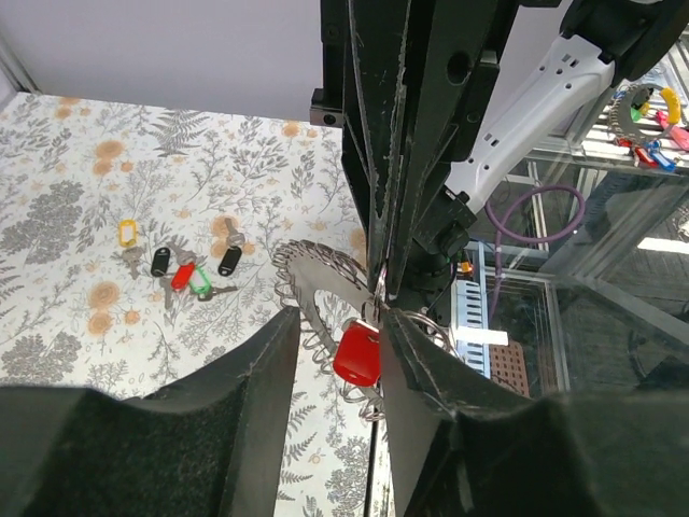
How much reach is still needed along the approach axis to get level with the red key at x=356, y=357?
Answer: 0.005 metres
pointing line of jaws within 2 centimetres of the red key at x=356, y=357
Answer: no
